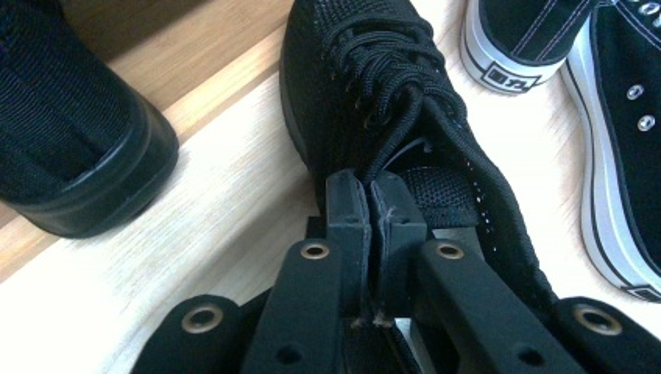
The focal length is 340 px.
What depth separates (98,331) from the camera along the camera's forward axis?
0.174m

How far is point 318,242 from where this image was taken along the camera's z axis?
0.077 metres

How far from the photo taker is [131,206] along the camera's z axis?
170 millimetres

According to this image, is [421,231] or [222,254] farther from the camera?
[222,254]

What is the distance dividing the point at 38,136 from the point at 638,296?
11.95 inches

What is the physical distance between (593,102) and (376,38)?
16.5cm

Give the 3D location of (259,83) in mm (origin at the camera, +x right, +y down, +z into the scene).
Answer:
(-49, -71, 232)

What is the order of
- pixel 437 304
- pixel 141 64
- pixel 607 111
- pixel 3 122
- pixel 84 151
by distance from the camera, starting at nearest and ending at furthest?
1. pixel 437 304
2. pixel 3 122
3. pixel 84 151
4. pixel 607 111
5. pixel 141 64

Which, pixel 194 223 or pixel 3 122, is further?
pixel 194 223

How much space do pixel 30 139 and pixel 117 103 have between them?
0.037 m

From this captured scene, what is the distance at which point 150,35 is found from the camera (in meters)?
0.237

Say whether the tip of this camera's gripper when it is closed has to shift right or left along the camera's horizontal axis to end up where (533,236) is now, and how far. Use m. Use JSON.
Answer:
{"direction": "right", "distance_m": 0.115}

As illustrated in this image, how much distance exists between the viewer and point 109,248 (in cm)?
18.9

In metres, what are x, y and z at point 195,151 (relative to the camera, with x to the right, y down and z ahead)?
(-0.085, -0.022, 0.212)

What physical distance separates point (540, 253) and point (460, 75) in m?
0.132

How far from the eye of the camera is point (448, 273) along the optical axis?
66 mm

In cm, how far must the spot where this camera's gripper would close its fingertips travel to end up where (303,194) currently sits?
9.6

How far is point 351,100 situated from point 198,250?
124mm

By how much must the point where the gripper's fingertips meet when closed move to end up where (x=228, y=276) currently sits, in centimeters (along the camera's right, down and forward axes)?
(-6.6, 4.2, 7.3)

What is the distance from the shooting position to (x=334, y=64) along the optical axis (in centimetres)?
14.2

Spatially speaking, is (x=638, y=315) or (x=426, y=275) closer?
(x=426, y=275)

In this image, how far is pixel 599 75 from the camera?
21.2cm

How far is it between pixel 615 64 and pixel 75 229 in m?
0.318

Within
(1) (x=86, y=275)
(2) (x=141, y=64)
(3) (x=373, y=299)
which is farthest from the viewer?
(2) (x=141, y=64)

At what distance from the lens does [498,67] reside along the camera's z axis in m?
0.223

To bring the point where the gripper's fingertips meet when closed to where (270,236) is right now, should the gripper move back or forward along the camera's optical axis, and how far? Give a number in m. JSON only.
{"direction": "forward", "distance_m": 0.083}

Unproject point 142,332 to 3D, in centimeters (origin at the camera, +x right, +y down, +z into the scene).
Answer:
(-9.8, 7.6, 17.5)
